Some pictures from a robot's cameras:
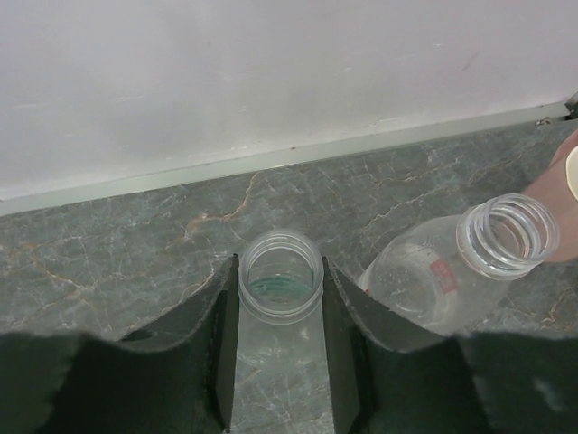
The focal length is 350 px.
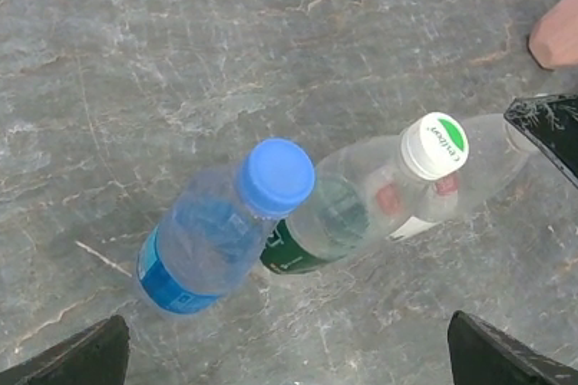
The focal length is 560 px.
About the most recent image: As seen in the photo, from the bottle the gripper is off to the right.
